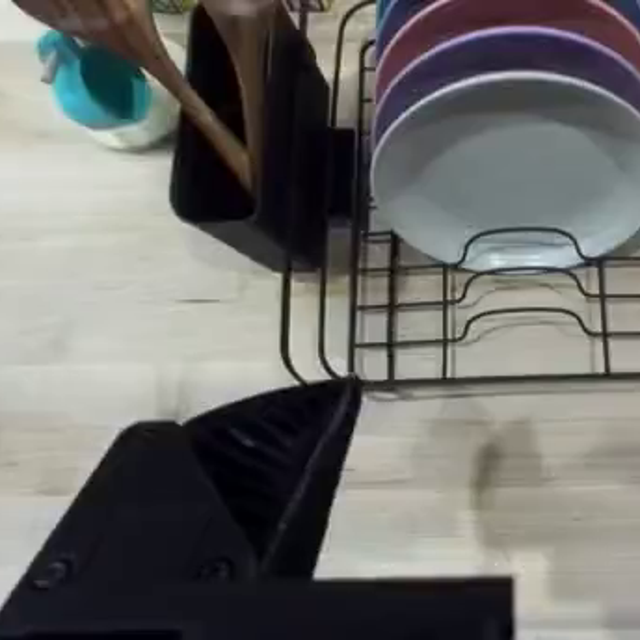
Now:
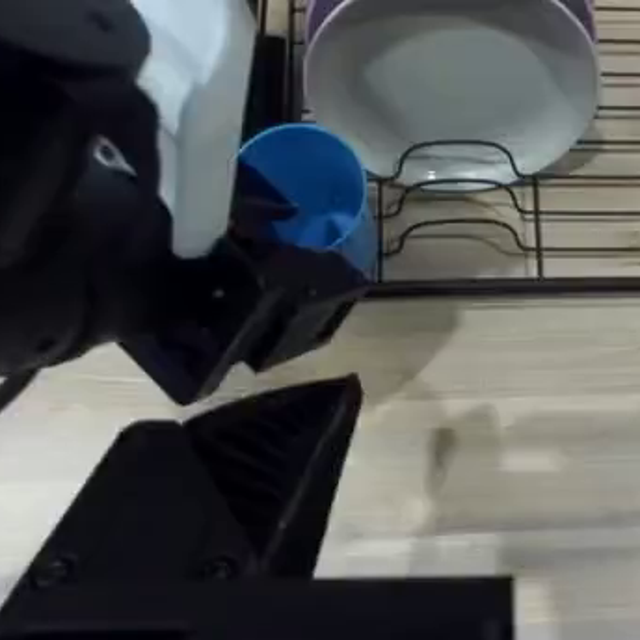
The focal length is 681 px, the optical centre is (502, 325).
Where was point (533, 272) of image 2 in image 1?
[599, 356]
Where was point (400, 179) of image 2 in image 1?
[465, 264]
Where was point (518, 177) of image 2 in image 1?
[582, 260]
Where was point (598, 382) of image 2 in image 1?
out of view
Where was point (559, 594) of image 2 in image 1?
out of view
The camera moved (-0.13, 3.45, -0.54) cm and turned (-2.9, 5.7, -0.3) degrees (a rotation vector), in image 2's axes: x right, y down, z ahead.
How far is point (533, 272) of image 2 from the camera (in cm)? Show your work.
Same point in image 1: (599, 356)
Lens distortion: small
With the camera's turn undone = (599, 356) rotated by (2.9, -5.7, 0.3) degrees = (530, 322)
Shift in y = 322 - 272 = 50 px
Pixels from centre = 322 - 325 = -3 px
Depth = (focal length * move down - pixels from centre * move ahead) / shift = (681 * 3.45 - (-3) * (-0.54)) / 50 = (2349.45 - 1.62) / 50 = 2347.83 / 50 = 47.0 cm
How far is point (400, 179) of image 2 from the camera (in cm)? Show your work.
Same point in image 1: (465, 264)
Lens distortion: small
With the camera's turn undone = (465, 264) rotated by (2.9, -5.7, 0.3) degrees = (396, 228)
Shift in y = 228 - 179 = 49 px
Pixels from centre = 228 - 325 = -97 px
Depth = (focal length * move down - pixels from centre * move ahead) / shift = (681 * 3.45 - (-97) * (-0.54)) / 49 = (2349.45 - 52.38) / 49 = 2297.07 / 49 = 46.9 cm
